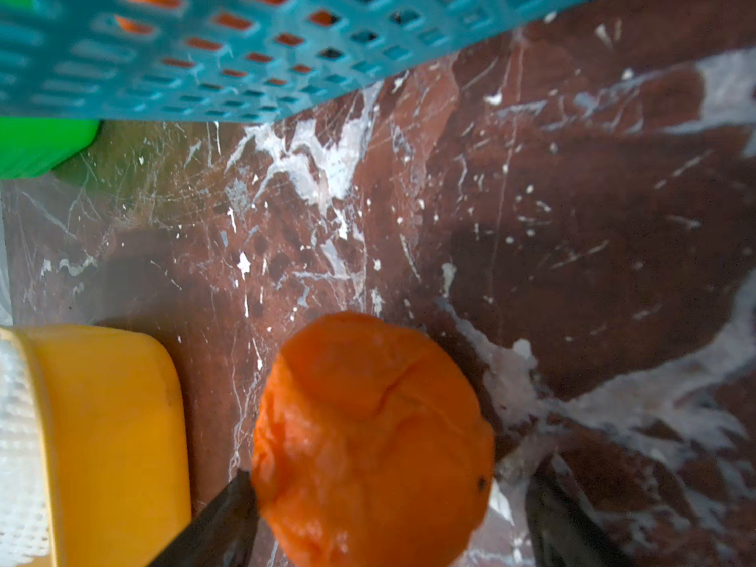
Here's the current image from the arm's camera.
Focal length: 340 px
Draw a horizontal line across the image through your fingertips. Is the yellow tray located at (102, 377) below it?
no
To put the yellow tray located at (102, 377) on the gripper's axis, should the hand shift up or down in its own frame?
down
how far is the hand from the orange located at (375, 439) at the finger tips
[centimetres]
~2.4 centimetres
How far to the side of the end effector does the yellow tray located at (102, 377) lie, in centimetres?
left by 14.9 centimetres
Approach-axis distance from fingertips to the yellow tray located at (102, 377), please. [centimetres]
~7.4 centimetres
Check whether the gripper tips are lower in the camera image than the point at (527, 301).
yes
